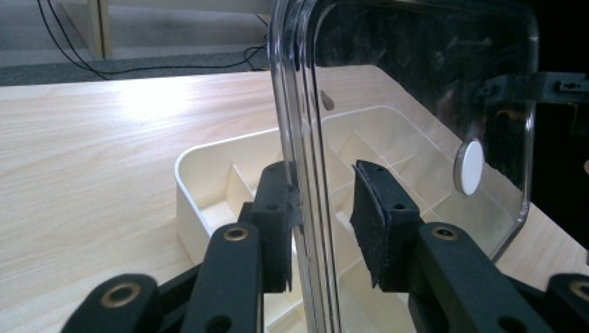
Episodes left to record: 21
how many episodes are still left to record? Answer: There are 21 episodes left to record.
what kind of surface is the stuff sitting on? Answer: It's on a light wood-grain tabletop.
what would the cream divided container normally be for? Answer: It's normally used to store and sort small items in separate compartments.
What is the depth value of point <47, 163> (inches)? No need to be exact. Don't use digits. Answer: Ten inches.
Going by depth from the camera, is point <257, 24> the nearer one relative to the box located at <209, 172>? Answer: No.
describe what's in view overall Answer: A dark two-fingered gripper is holding the edge of a clear plastic panel with a round white piece on it. Behind it is a cream plastic container divided into compartments. Some black cables run along the background.
